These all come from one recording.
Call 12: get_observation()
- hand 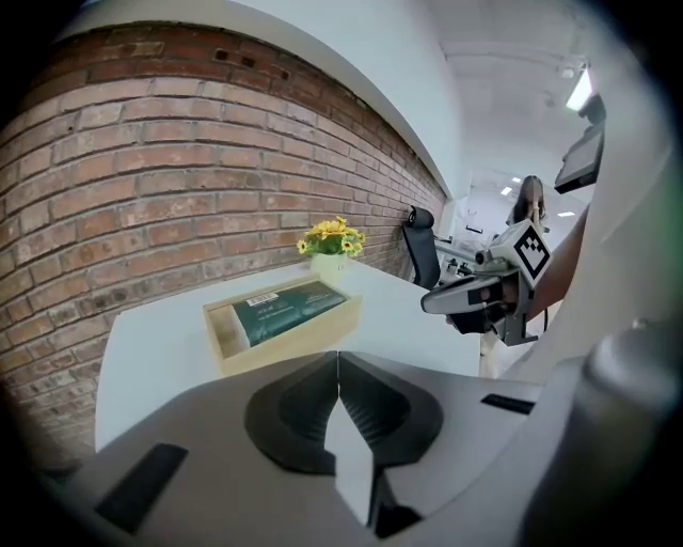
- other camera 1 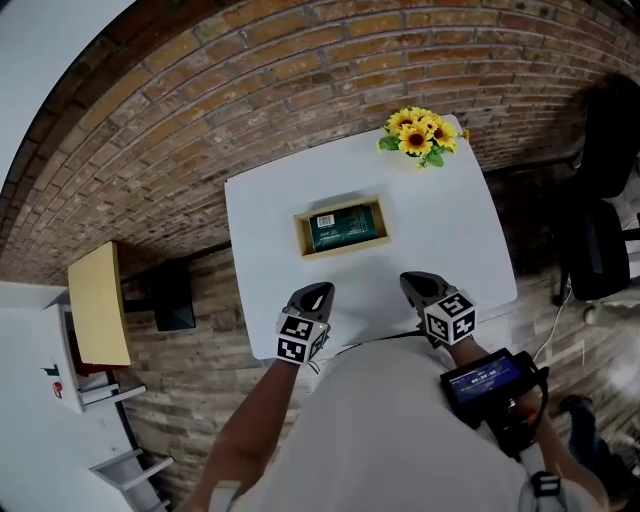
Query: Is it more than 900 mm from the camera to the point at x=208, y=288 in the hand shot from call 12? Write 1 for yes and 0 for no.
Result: 0
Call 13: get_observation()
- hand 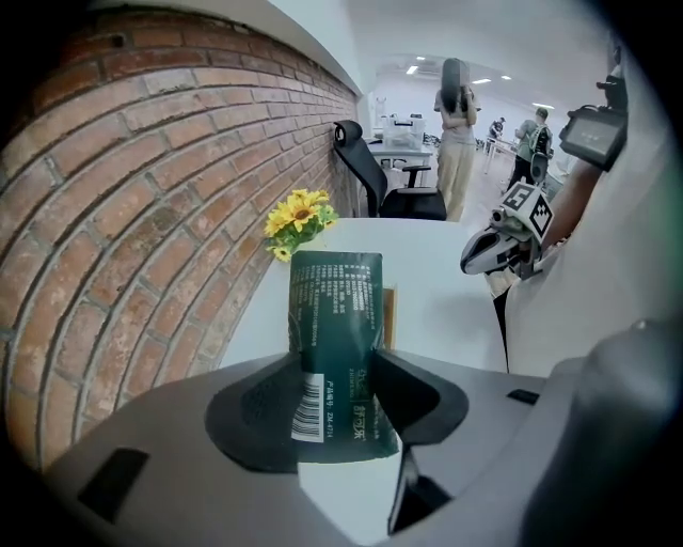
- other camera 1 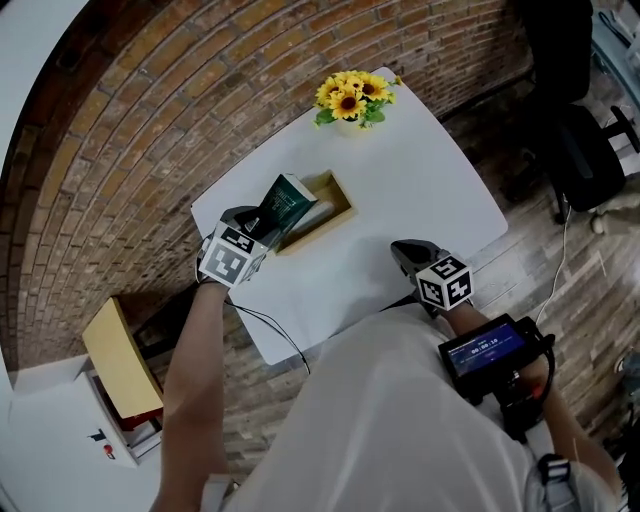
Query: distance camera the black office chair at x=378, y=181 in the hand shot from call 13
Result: 1111 mm
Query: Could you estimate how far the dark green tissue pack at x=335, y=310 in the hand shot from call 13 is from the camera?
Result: 104 mm
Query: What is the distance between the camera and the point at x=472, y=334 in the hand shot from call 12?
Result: 311 mm
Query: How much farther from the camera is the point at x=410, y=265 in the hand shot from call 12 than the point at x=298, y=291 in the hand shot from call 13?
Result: 1759 mm
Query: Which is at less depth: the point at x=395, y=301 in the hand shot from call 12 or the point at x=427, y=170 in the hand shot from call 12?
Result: The point at x=395, y=301 in the hand shot from call 12
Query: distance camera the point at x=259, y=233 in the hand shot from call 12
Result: 445 mm
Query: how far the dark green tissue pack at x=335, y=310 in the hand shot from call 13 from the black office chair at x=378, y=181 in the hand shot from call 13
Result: 1281 mm
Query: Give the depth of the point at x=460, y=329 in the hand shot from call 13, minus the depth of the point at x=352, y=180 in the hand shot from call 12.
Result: -378 mm
